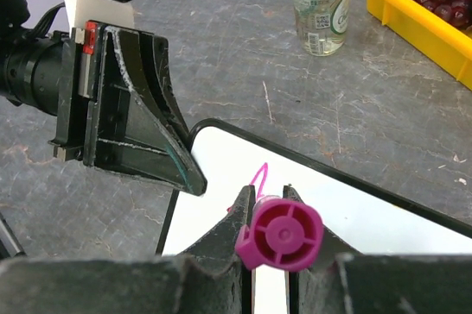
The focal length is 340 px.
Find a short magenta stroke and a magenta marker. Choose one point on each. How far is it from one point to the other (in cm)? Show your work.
Short magenta stroke: pixel (264, 168), depth ~ 21.5 cm
Magenta marker: pixel (278, 235), depth ~ 7.1 cm
Difference in the image plane ~ 1.1 cm
Depth difference = 21.5 - 7.1 = 14.4 cm
Straight-line distance = sqrt(difference in the image plane**2 + depth difference**2) = sqrt(1.1**2 + 14.4**2) = 14.4 cm
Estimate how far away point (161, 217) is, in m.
0.362
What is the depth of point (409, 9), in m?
0.376
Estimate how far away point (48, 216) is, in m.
0.385
